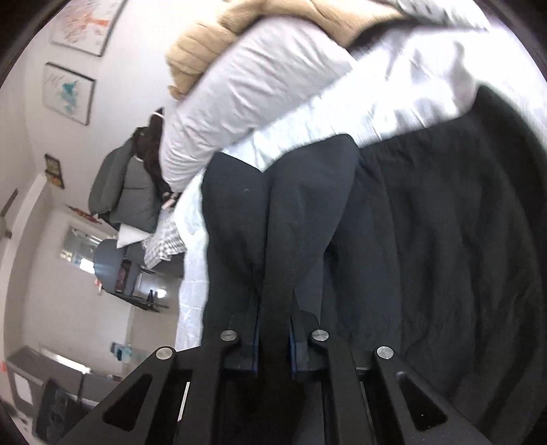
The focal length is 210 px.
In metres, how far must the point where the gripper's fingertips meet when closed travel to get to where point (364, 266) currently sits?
0.083

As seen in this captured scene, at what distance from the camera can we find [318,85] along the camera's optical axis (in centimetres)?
32.8

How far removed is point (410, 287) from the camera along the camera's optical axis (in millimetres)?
140

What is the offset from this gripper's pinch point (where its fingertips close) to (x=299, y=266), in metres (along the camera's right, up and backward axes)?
(0.016, 0.017, -0.011)

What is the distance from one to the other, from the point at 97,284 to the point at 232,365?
2.345 metres

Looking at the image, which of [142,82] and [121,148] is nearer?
[142,82]

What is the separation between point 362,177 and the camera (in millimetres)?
201

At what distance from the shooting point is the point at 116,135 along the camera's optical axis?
1.153 meters

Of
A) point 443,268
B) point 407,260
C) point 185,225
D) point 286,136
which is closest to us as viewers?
point 443,268

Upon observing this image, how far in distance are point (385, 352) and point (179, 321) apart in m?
0.544

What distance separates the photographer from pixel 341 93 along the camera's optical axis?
295 mm

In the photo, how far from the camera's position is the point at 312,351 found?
72 mm

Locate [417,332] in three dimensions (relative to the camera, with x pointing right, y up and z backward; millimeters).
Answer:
(108, -72, -120)

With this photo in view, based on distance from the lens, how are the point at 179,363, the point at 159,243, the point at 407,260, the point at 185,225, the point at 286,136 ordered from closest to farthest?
1. the point at 179,363
2. the point at 407,260
3. the point at 286,136
4. the point at 185,225
5. the point at 159,243

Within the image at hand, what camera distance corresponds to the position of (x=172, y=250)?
90.0 cm

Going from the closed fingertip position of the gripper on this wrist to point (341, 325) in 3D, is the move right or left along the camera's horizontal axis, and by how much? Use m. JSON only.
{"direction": "right", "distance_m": 0.053}

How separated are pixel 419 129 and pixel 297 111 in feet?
0.867

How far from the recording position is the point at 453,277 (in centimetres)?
11.5

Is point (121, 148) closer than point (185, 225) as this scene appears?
No

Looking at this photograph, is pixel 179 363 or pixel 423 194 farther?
pixel 423 194

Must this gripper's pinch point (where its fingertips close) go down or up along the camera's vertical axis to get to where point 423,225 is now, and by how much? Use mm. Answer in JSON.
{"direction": "up", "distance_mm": 47}

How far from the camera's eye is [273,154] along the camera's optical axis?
15.58 inches

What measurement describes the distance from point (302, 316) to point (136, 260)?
160.1 cm

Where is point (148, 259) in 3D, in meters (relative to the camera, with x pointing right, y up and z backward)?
(-0.813, -0.143, -1.180)

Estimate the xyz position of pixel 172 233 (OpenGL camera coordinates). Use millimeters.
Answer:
(-450, 17, -846)

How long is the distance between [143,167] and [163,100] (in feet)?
1.484

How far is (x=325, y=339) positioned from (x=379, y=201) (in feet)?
0.508
